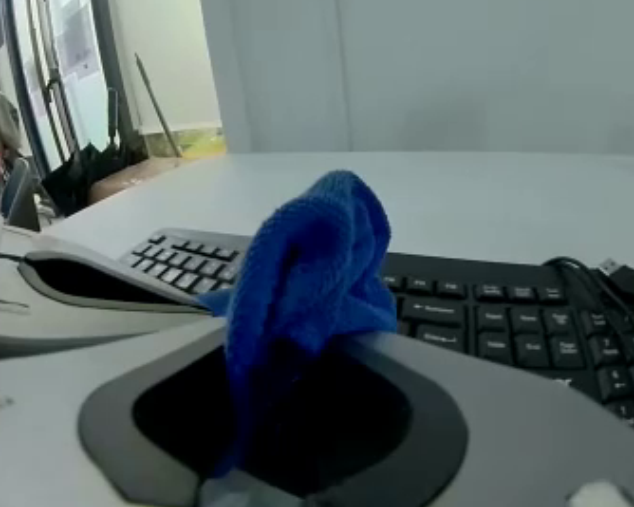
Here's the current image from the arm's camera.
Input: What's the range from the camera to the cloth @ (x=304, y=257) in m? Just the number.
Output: 0.081
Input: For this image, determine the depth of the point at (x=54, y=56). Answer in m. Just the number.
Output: 1.179
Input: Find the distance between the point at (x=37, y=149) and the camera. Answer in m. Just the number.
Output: 1.835
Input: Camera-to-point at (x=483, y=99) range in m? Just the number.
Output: 0.530
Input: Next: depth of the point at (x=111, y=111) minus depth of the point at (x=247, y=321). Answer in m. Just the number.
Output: 0.683
